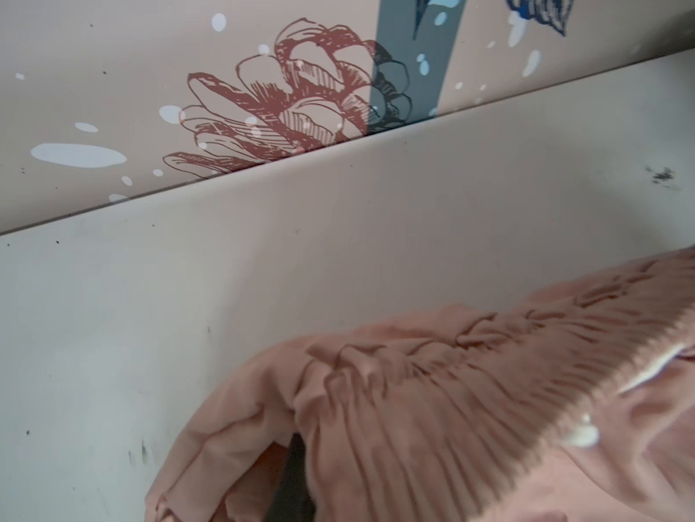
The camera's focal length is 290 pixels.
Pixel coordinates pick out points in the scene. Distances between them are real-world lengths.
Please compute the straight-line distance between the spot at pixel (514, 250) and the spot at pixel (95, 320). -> 38.4 centimeters
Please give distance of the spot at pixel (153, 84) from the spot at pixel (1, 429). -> 27.7 centimeters
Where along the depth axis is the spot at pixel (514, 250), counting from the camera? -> 29.1 centimeters
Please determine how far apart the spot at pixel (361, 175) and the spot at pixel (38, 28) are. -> 25.9 centimeters
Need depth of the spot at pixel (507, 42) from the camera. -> 31.7 centimeters
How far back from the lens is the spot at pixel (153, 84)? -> 21.7 centimeters
